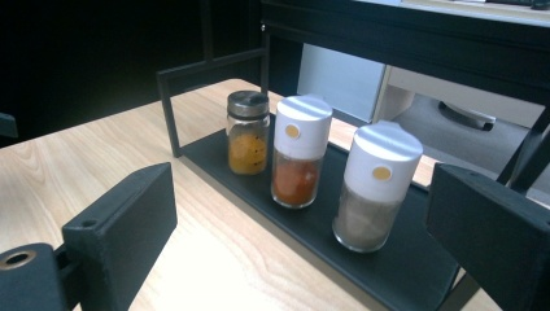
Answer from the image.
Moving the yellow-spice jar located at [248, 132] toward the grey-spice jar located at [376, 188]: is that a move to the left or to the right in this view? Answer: right
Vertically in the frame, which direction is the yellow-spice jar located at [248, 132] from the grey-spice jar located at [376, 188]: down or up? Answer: up
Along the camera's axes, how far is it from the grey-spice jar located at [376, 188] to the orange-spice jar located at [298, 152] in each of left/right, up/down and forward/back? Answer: left by 2.7 inches; up by 1.4 inches; forward by 2.0 inches
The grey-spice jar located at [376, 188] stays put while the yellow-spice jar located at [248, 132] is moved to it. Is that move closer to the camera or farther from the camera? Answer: closer
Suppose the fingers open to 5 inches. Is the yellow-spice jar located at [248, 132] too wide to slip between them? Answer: no
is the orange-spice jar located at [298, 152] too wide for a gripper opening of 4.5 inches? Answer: no
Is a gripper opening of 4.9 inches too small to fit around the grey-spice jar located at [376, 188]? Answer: no
